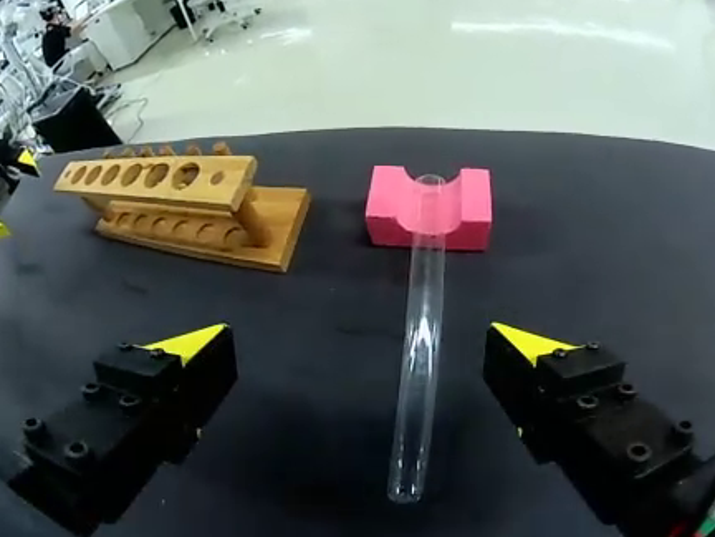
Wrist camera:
how far away is the tube @ x=419, y=337 from the camera in this shot
Tell me briefly.
Answer: I'd estimate 20.8 cm.
Depth of the point at x=429, y=299 from the viewer? Tell me briefly.
Answer: The depth is 21.6 cm.
Can you estimate how far the pink block @ x=391, y=208 is from the tube @ x=419, y=337? Tell me briefly.
Answer: About 8.2 cm apart.
camera to the point at x=588, y=208 distance pls
Tell me briefly.
Answer: Maybe 22.5 cm.
The pink block @ x=391, y=208 — depth? Tell me briefly.
Answer: 21.4 cm.
